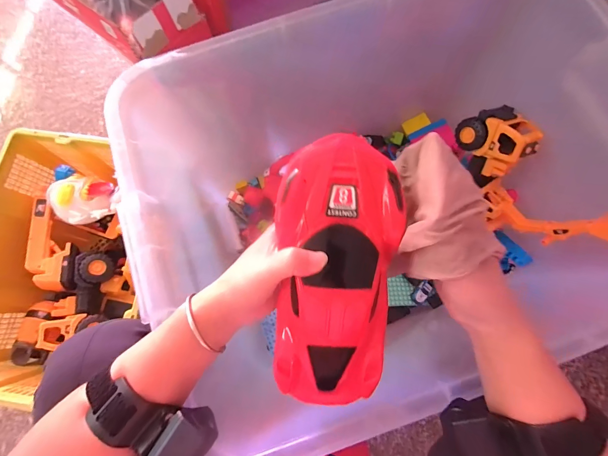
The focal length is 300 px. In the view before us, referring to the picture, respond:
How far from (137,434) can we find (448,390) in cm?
28.5

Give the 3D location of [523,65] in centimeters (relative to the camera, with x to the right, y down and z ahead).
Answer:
(39.8, -29.5, 54.8)

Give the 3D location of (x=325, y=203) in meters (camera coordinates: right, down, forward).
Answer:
(0.016, -0.018, 0.223)

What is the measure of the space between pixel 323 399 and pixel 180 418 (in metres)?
0.122

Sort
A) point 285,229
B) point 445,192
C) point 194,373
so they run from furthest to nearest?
point 194,373 → point 285,229 → point 445,192

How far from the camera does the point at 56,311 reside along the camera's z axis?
607mm

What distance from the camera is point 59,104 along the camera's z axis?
3.039 feet

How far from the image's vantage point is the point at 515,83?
578mm

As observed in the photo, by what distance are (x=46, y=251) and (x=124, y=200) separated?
0.411m

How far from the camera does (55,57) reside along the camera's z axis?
989 millimetres

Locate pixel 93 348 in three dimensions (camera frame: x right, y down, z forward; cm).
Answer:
(-20.2, 11.5, 29.1)

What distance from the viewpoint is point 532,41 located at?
1.688 ft

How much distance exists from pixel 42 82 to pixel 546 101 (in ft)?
4.490

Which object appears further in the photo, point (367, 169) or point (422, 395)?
point (422, 395)

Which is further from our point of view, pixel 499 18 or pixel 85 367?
pixel 499 18

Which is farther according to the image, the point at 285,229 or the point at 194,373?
the point at 194,373

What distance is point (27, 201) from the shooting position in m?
0.644

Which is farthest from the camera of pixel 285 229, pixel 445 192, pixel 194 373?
pixel 194 373

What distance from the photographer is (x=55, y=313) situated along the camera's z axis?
1.990 ft

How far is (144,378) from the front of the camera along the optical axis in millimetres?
234

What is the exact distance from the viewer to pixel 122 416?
0.723ft

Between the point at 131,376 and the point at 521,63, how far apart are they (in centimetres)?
74.4

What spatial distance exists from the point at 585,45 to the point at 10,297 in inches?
45.16
